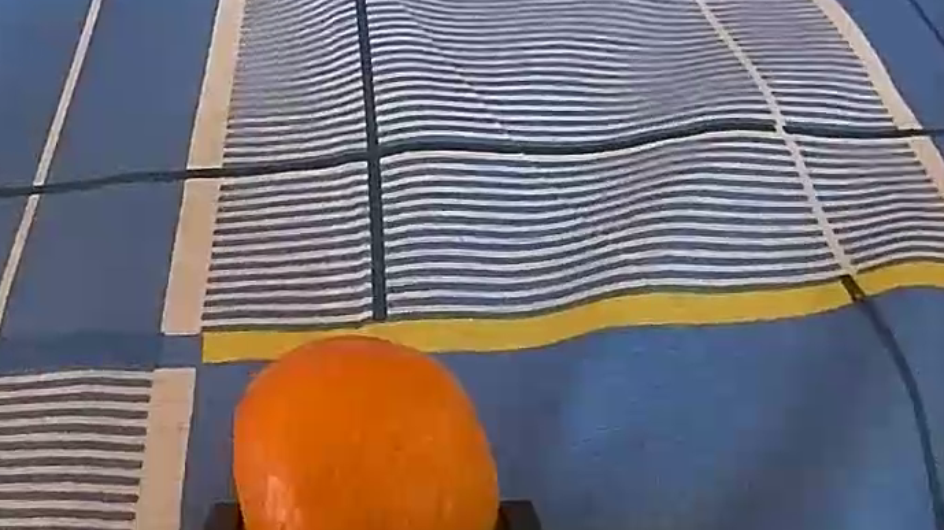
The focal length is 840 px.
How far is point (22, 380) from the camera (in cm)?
14.8
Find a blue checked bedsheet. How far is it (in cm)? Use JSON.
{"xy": [924, 289], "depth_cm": 14.5}
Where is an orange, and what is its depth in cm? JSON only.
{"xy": [369, 493], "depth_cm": 10.6}
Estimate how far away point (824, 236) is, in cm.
15.6
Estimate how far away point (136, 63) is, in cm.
20.7
